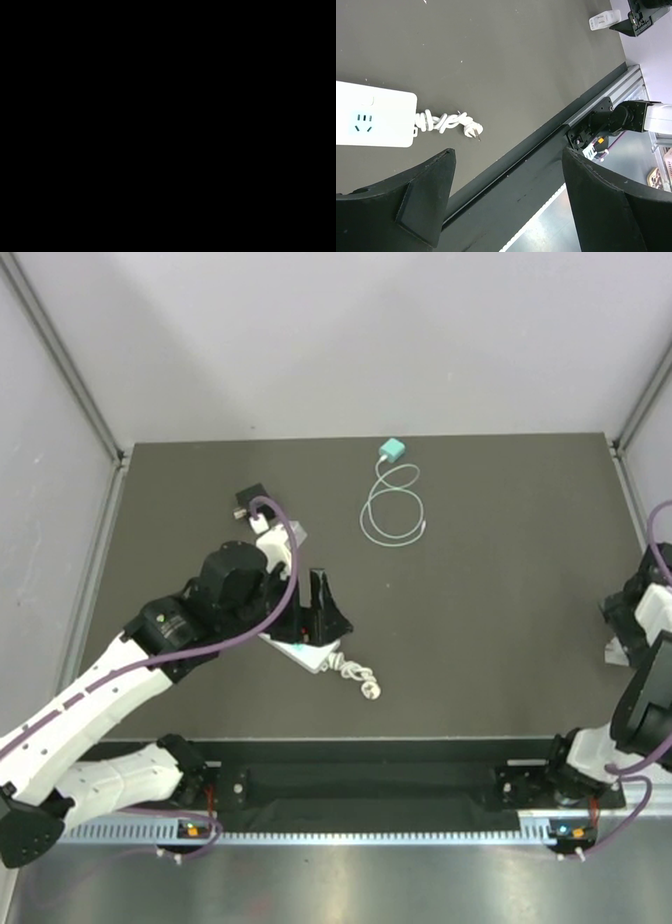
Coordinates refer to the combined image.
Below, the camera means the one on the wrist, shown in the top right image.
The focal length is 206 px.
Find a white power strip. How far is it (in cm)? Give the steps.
Position in the image: (373, 121)
Opposite edges: (374, 146), (376, 88)
Span in pixels = √((376 - 374)² + (146 - 88)²) = 58 px
Real span ≈ 7.8 cm
Depth = focal length × real span / span in pixels = 206 × 7.8 / 58 = 27.7 cm
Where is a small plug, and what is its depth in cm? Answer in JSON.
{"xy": [475, 130], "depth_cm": 35.6}
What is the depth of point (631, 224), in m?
0.062
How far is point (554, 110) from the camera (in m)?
0.483
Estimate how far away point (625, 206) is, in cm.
6.5
